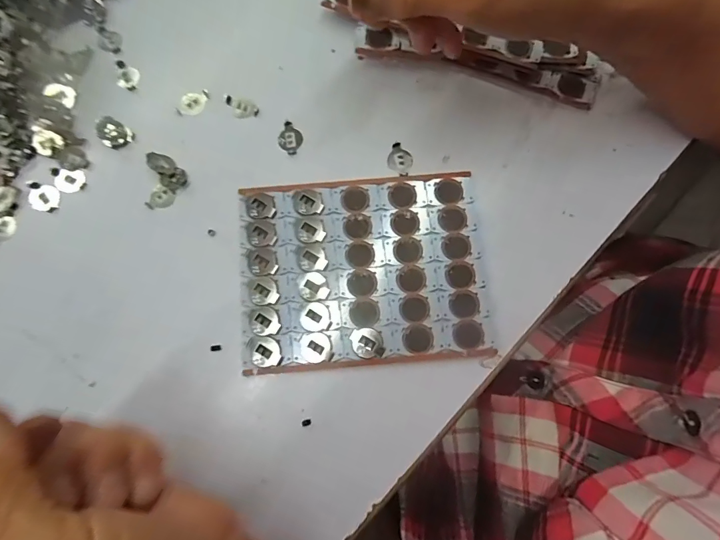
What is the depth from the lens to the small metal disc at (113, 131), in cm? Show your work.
Edge pixels: (98, 120), (131, 143)
Physical span parallel to the image plane ≈ 2.6 cm
Span in pixels = √((131 − 98)² + (143 − 120)²) = 40 px
Focal length ≈ 410 px
Depth = focal length × physical span / span in pixels = 410 × 2.6 / 40 = 26.6 cm
